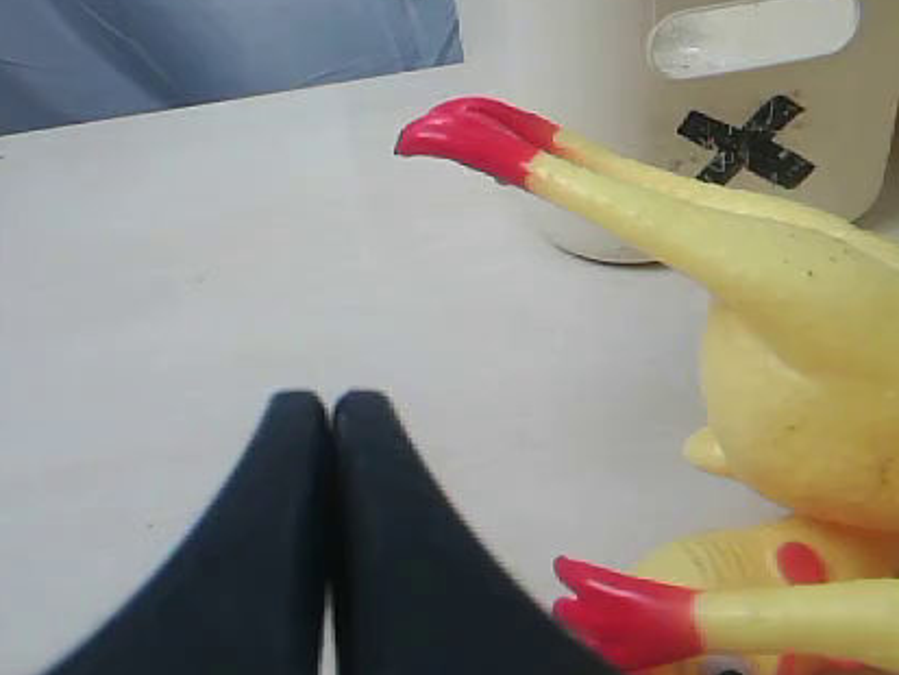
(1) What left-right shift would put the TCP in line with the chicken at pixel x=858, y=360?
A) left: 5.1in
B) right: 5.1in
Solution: B
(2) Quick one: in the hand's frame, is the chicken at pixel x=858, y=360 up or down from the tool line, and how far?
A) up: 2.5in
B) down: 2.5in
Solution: B
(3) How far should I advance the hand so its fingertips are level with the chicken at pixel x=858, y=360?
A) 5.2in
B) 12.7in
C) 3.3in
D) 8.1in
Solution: A
